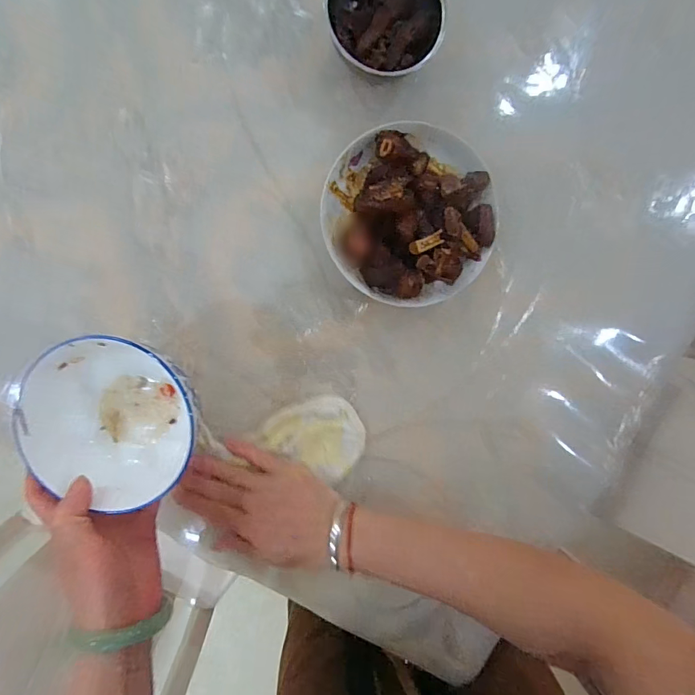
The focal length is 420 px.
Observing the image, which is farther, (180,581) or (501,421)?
(180,581)

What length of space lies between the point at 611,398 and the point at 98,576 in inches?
19.73

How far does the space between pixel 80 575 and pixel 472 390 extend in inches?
14.43

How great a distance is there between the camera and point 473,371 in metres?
0.438

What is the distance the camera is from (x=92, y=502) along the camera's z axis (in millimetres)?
300

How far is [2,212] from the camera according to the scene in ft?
1.233

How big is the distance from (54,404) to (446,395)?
0.347 meters

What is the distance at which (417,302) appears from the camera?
39.8 centimetres

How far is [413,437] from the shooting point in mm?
433

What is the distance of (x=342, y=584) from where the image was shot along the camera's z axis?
45.2 centimetres

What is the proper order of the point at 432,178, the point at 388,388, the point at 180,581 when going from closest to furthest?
the point at 432,178
the point at 388,388
the point at 180,581

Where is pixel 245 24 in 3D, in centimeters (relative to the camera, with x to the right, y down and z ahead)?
(-9.4, -29.8, 38.5)

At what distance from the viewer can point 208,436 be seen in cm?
40.4

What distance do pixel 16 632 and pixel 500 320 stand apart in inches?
26.88

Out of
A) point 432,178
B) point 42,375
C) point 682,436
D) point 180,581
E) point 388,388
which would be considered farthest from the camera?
point 180,581

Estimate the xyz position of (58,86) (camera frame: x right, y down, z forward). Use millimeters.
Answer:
(-261, -235, 377)

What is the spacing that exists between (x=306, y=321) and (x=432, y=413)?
0.162 meters

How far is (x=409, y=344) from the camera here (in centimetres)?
42.9

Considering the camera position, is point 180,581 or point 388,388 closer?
point 388,388

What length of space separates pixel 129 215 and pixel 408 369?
0.307 m

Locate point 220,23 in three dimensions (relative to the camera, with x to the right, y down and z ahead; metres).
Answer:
(-0.116, -0.296, 0.382)

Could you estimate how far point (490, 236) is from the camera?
39.2 centimetres

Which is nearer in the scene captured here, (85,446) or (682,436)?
(85,446)
